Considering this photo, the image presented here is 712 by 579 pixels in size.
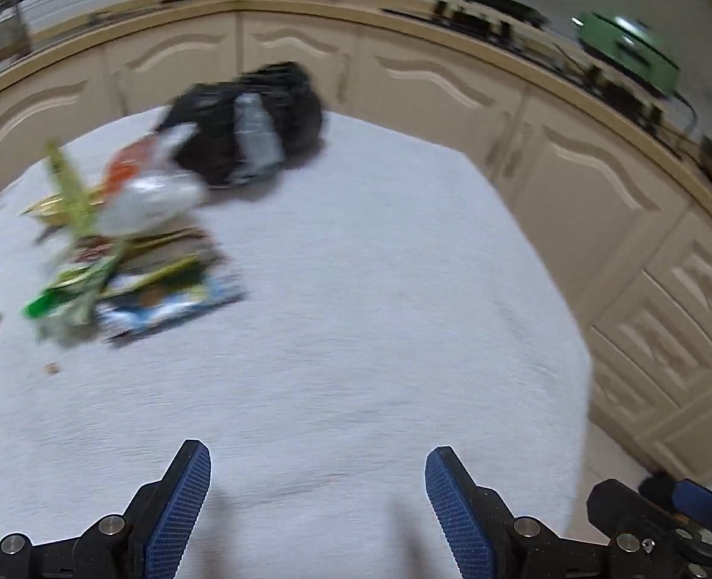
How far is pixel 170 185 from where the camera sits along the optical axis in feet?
0.639

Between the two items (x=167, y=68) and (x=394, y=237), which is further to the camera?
(x=167, y=68)

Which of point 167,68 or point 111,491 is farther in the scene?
point 167,68

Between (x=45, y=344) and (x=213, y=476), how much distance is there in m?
0.150

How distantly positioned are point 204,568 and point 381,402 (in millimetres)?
125

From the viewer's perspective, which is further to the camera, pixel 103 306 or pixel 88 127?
pixel 88 127

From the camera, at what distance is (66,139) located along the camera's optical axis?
0.648 metres

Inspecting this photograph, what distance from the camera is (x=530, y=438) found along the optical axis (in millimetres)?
194

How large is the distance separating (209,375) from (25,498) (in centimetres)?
13.5

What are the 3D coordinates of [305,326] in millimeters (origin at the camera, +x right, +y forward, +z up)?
(-30, 224, -22)

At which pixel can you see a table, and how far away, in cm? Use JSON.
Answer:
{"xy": [315, 366], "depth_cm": 20.6}

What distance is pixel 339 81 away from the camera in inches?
34.44

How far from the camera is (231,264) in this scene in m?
0.247

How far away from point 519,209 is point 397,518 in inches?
32.09

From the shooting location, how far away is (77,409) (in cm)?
16.3

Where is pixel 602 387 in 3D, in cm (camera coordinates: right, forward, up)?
(73.9, 91.8, -24.9)

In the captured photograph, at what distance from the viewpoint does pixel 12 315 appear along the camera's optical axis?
0.192 metres

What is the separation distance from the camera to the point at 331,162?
345mm

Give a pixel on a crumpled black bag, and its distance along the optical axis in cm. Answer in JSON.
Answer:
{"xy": [210, 136], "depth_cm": 25.2}
